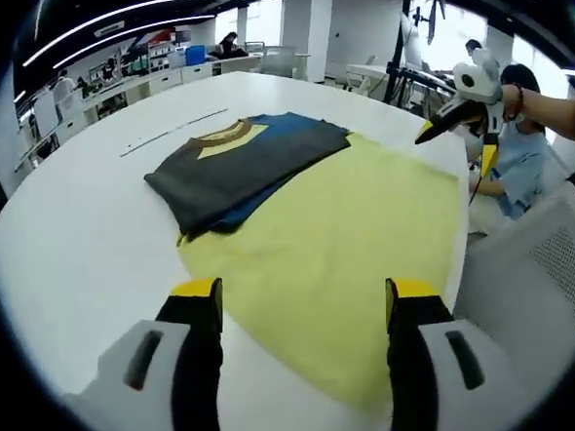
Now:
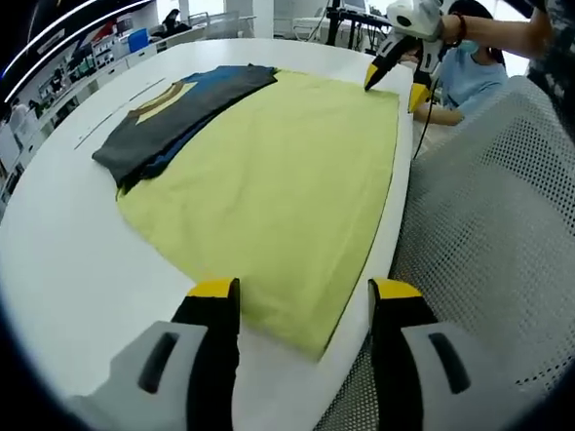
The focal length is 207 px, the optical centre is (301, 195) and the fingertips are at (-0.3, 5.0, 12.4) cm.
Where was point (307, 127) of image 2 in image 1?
[385, 210]
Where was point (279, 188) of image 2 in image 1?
[362, 275]
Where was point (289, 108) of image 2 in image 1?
[368, 184]
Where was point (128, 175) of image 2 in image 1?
[195, 225]
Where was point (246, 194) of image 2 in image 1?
[331, 277]
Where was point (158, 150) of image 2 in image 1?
[231, 204]
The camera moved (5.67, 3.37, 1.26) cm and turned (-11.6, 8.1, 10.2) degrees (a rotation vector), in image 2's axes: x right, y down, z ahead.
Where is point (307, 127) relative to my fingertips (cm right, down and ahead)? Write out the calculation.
In image 1: (385, 210)
Lens distortion: too large to triangulate
Estimated depth ≈ 23.2 cm
Right of the camera ≈ 0.7 cm
Down from the camera ≈ -7.9 cm
From the fingertips = (right, down, depth) - fingertips = (0.7, -7.9, 23.2) - (-0.3, 5.0, 12.4) = (1.0, -12.9, 10.8) cm
Would the fingertips close on that exact spot? no
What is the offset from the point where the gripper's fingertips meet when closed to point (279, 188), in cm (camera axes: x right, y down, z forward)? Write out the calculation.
In image 1: (362, 275)
Lens distortion: too large to triangulate
Estimated depth ≈ 17.5 cm
Right of the camera = (x - centre x) × depth / focal length = (279 - 301) × 17.5 / 207 = -1.9 cm
Down from the camera = (y - centre y) × depth / focal length = (188 - 195) × 17.5 / 207 = -0.6 cm
From the fingertips = (right, down, depth) - fingertips = (-1.9, -0.6, 17.5) - (-0.3, 5.0, 12.4) = (-1.6, -5.6, 5.1) cm
Would the fingertips close on that exact spot? no
